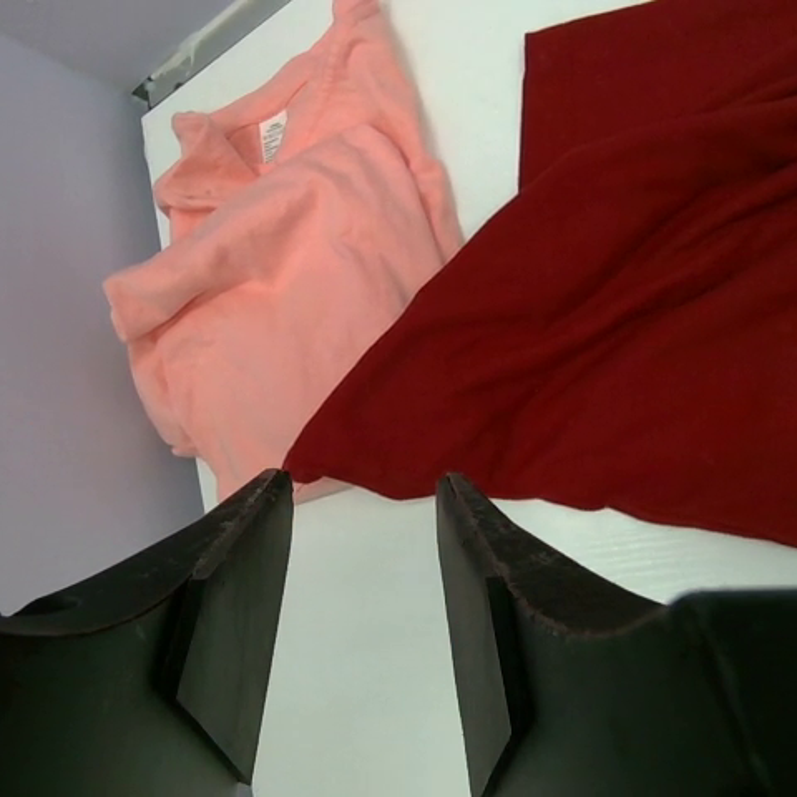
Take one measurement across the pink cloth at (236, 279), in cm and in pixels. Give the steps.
Physical size ≈ 27.0 cm
Edge pixels: (141, 397), (404, 75)
Size in the image = sqrt((404 - 141)^2 + (397 - 75)^2) = 416 px
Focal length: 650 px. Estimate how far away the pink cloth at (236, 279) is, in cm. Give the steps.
Depth = focal length * physical size / size in the image = 650 * 27.0 / 416 = 42.2 cm
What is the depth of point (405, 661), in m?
0.381
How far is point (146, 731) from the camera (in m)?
0.063
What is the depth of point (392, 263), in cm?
35.6
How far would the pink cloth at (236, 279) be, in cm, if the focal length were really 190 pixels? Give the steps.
Depth = focal length * physical size / size in the image = 190 * 27.0 / 416 = 12.3 cm
